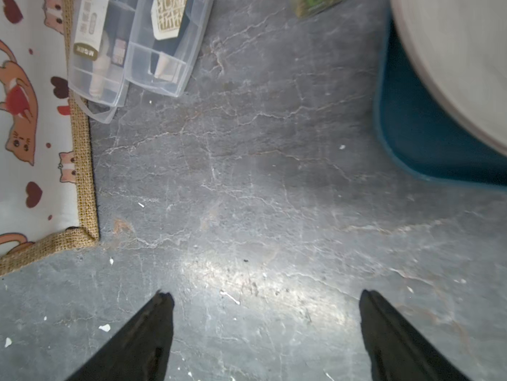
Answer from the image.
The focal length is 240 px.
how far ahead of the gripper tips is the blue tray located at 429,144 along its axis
6cm
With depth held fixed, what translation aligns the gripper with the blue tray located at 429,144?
9cm right, 4cm up
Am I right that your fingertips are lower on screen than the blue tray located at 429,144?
yes
